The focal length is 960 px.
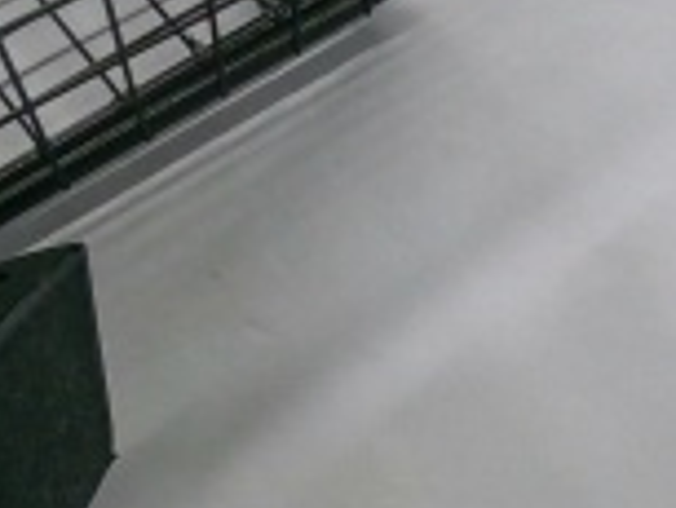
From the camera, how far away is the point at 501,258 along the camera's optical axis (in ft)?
0.445

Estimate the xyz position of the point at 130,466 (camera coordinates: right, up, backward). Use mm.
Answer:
(-26, -27, -122)

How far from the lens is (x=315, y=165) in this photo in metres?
0.141

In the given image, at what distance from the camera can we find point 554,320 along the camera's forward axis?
0.132m

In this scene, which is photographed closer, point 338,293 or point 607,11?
point 338,293

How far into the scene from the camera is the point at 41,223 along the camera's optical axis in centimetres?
13.6

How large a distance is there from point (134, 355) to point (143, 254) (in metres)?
0.015

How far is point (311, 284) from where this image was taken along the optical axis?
133 mm

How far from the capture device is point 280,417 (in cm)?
12.5

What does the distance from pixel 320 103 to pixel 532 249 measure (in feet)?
0.125

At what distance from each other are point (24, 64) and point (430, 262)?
0.066 m

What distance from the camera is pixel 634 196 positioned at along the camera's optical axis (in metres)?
0.141

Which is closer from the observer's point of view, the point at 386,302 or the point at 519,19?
the point at 386,302

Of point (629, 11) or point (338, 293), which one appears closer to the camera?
point (338, 293)

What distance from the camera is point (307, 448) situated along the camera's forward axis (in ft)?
0.403

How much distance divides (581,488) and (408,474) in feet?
0.074

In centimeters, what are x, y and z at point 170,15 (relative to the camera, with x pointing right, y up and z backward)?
(-2.5, 3.6, -15.2)

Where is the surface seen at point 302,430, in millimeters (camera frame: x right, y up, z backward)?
(-4, -23, -124)

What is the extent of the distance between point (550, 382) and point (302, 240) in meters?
0.039

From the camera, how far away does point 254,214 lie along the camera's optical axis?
0.137m
